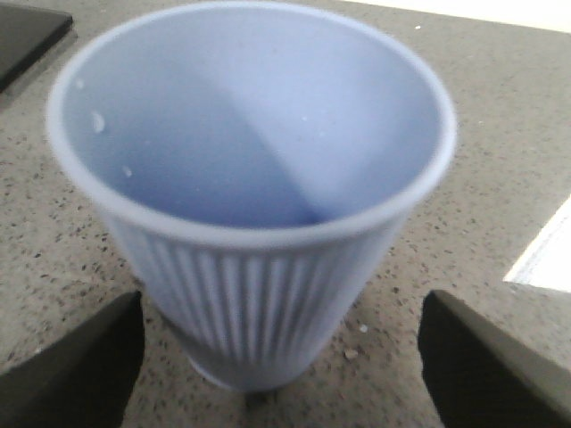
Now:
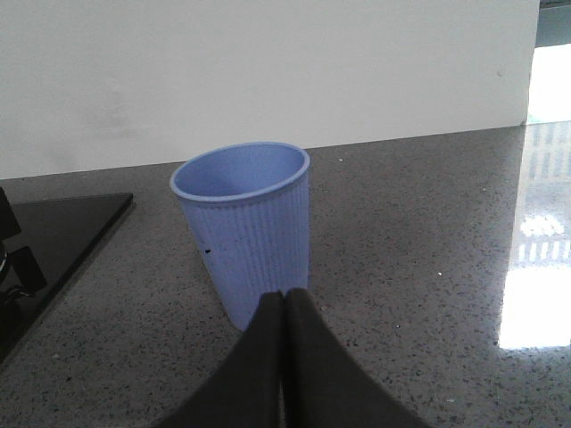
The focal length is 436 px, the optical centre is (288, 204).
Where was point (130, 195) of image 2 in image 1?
[68, 19]
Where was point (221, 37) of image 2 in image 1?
out of view
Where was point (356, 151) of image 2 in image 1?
[434, 28]
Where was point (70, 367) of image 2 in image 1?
out of view
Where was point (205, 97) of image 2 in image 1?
out of view
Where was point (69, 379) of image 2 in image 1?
out of view
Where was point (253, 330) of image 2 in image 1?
on the gripper
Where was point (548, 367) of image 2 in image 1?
out of view
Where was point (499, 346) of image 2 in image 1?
out of view
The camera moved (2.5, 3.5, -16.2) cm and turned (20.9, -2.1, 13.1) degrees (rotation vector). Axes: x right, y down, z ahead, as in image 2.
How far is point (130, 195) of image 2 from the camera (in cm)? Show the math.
In image 1: (68, 19)
Lens distortion: small
With the camera's turn undone = (68, 19) rotated by (-20.9, 2.1, -13.1) degrees = (84, 236)
Disparity in x = 84 - 130 = -46 px
Pixels from centre = 84 - 288 = -204 px
Depth = (focal length * move right - pixels from centre * move ahead) / disparity = (436 * 2.5 - (-204) * (-16.2)) / (-46) = (1090 - 3304.8) / (-46) = -2214.8 / (-46) = 48.1 cm
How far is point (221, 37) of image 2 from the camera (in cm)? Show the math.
In image 1: out of view, so can't triangulate
Depth: about 52.3 cm
